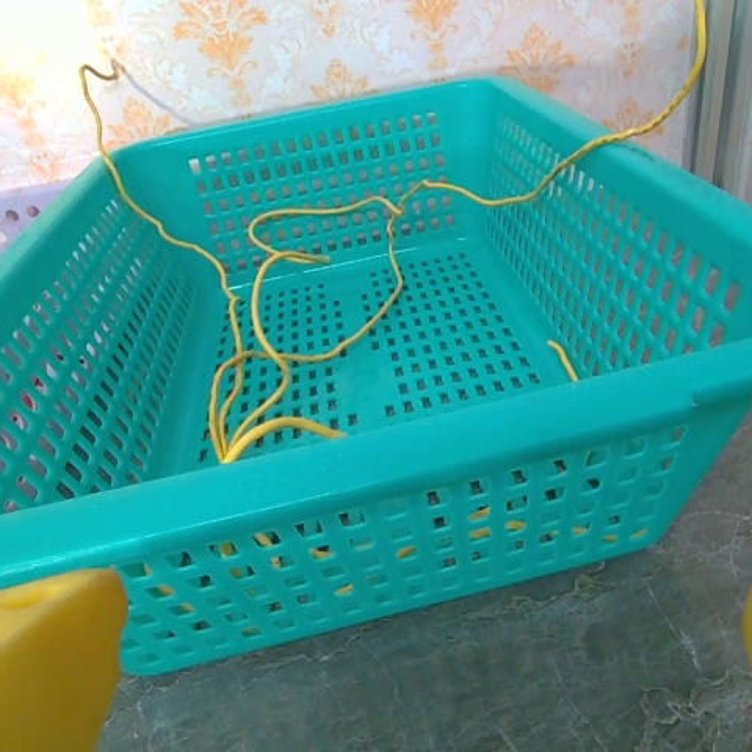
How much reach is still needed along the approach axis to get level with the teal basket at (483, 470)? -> The teal basket at (483, 470): 3.3 cm.
